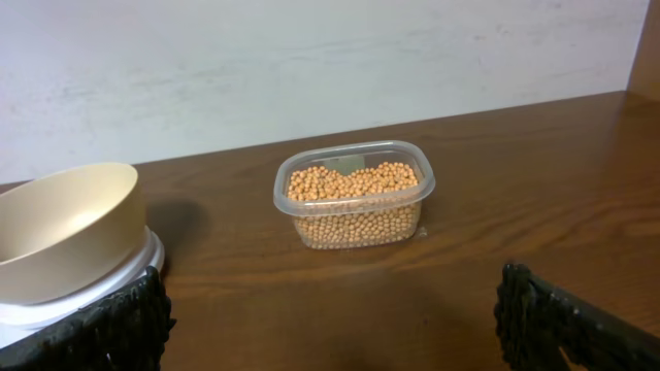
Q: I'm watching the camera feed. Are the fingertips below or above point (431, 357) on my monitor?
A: above
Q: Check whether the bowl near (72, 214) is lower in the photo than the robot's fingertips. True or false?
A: false
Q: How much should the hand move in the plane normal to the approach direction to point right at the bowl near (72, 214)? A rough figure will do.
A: left by 11 in, then down by 5 in
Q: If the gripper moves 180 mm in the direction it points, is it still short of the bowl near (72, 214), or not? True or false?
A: true
